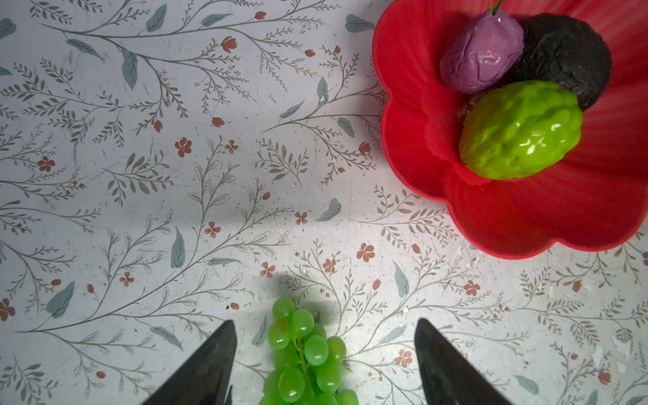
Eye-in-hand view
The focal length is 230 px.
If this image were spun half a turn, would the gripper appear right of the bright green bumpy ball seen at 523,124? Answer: yes
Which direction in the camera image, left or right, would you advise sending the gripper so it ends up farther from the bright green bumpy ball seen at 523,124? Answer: left
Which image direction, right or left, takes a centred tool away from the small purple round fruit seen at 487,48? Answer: left
